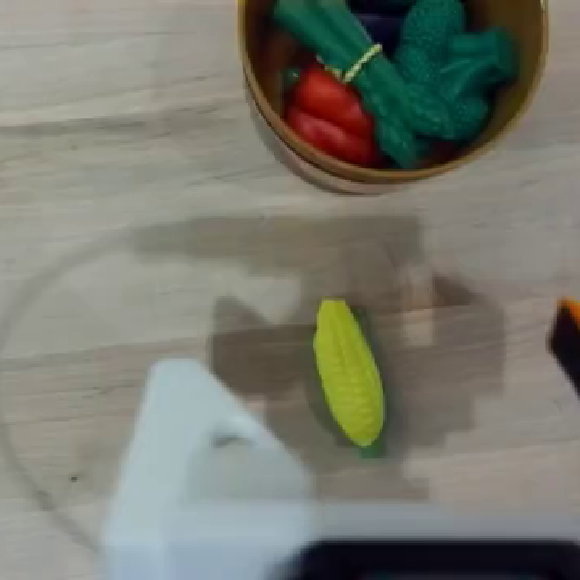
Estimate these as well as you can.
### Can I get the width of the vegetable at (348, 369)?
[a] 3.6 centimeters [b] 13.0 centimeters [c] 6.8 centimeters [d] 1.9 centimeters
[a]

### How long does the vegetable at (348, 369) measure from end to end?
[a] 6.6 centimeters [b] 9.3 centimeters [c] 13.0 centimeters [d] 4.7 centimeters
[b]

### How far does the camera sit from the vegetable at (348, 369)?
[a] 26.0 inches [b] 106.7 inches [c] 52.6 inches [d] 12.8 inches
[d]

